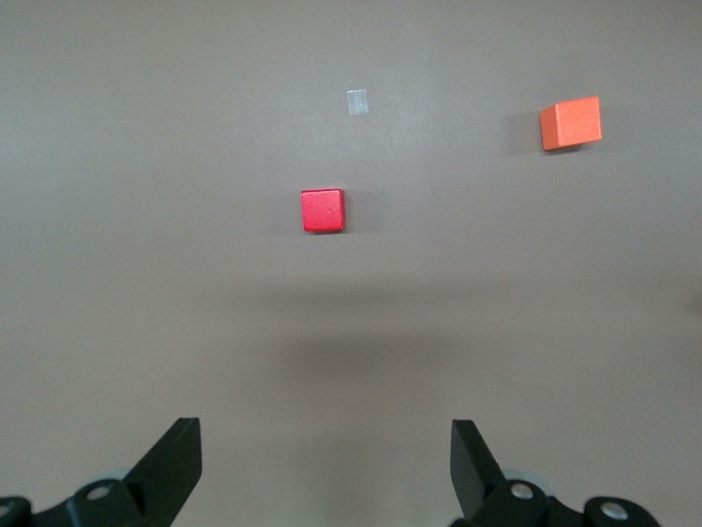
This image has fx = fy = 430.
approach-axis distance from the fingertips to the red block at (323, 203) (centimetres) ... 36.7
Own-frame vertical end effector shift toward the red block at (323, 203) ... up
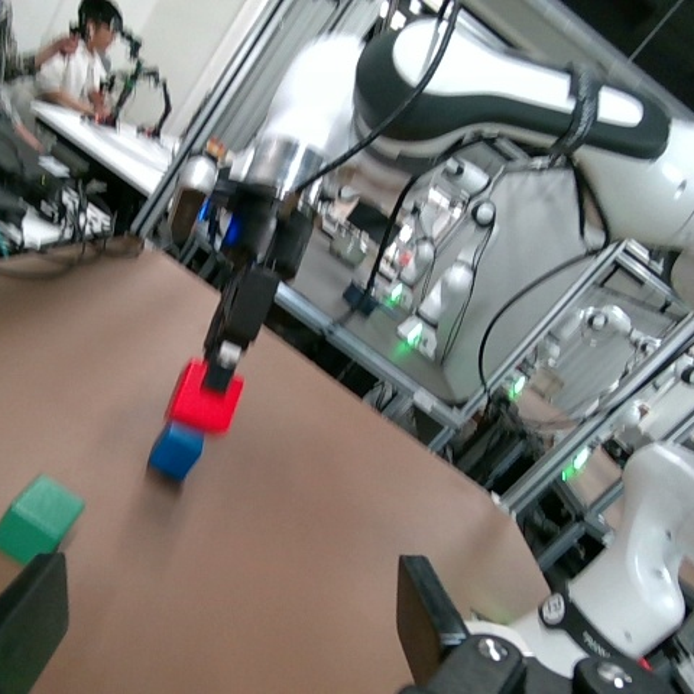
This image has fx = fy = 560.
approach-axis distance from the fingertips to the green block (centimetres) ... 30.8
